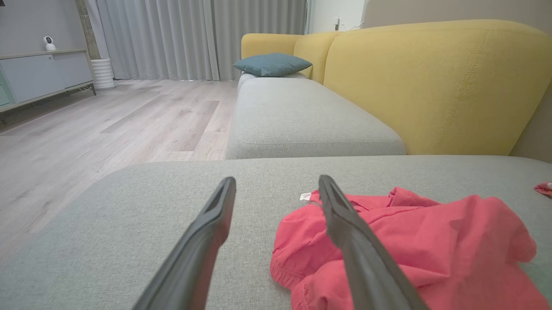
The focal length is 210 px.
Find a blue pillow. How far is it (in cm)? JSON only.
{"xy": [272, 63], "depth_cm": 159.5}
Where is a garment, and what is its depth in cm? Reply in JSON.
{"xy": [431, 240], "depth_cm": 15.1}
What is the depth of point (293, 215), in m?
0.222
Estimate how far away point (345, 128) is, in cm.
65.9
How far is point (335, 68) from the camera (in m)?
1.312
